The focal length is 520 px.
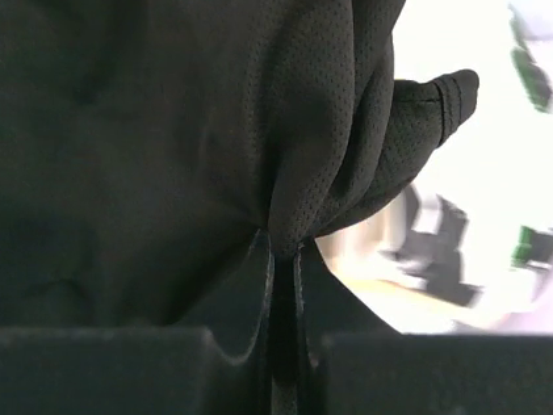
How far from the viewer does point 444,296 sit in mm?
343

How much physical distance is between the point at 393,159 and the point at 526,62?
28.6cm

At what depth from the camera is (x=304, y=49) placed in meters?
0.107

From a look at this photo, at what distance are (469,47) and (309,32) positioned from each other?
251 mm

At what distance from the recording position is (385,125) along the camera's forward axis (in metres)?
0.133

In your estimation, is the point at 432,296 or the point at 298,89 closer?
the point at 298,89

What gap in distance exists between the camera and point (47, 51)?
19.1 cm

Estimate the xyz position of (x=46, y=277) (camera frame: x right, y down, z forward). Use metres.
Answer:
(-0.084, 0.025, 0.192)

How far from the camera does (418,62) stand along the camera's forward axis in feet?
0.972

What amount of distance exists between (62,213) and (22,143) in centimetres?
3.0

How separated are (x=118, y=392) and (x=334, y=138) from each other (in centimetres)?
8.7

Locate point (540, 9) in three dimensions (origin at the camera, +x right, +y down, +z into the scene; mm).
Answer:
(245, -183, 457)

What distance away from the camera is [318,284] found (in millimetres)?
101

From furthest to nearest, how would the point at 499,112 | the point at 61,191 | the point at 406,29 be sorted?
the point at 499,112 > the point at 406,29 > the point at 61,191

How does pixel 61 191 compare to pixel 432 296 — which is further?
pixel 432 296

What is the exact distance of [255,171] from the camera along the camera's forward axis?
120 mm

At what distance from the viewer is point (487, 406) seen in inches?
1.24

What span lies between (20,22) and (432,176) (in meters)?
0.222

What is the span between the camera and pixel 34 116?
0.191 m

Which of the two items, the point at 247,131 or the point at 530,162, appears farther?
the point at 530,162

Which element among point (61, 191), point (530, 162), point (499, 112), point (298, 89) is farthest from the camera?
point (530, 162)

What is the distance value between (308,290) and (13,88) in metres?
0.152

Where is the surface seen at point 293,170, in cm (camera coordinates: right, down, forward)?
(0.4, -0.8, 11.5)
